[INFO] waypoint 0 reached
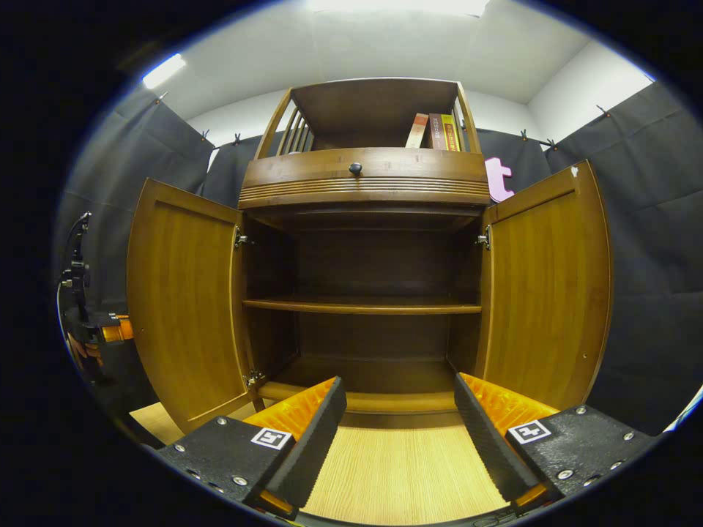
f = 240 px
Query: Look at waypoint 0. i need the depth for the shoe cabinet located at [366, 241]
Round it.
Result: about 84 centimetres
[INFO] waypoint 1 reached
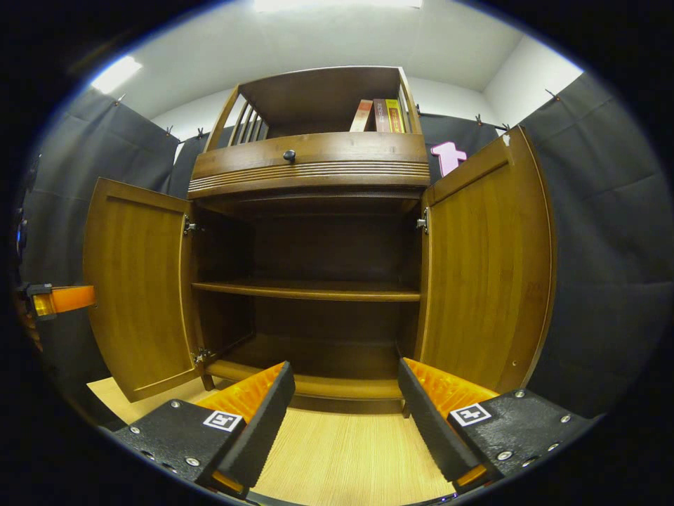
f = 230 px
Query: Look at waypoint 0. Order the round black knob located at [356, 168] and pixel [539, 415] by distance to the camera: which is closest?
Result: pixel [539, 415]
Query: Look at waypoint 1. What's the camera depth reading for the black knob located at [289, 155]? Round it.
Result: about 42 centimetres
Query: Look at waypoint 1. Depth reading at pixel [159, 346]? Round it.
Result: about 35 centimetres
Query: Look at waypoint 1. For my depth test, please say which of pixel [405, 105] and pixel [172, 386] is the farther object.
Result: pixel [405, 105]
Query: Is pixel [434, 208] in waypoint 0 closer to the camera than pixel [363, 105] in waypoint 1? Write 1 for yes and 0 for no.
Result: 1
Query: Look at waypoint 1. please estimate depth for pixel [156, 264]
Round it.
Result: about 37 centimetres
